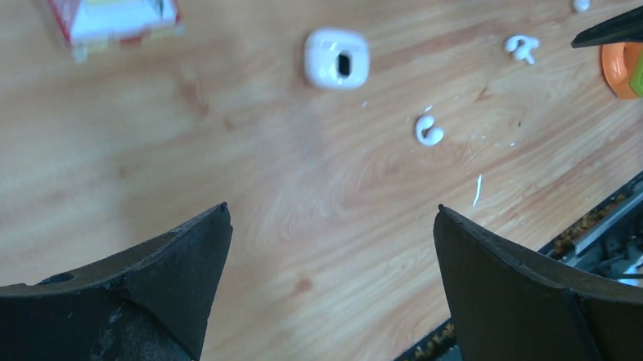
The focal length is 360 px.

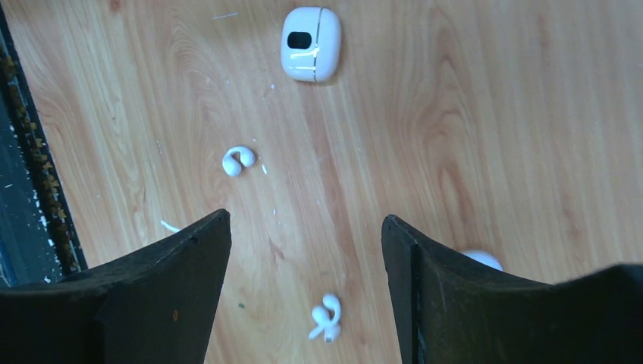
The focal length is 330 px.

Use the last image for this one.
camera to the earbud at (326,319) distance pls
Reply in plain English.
The camera is separated from the earbud at (326,319) by 28.1 cm.
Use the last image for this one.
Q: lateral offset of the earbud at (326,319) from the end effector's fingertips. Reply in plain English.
Seen from the wrist camera, the earbud at (326,319) is offset from the fingertips by 1.3 cm to the right.
